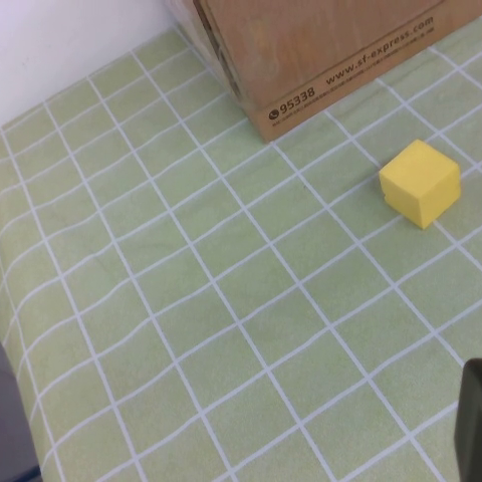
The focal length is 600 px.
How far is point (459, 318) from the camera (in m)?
0.366
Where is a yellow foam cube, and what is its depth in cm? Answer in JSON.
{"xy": [420, 180], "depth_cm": 38.2}
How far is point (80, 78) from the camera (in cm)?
60.0
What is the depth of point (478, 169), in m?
0.417
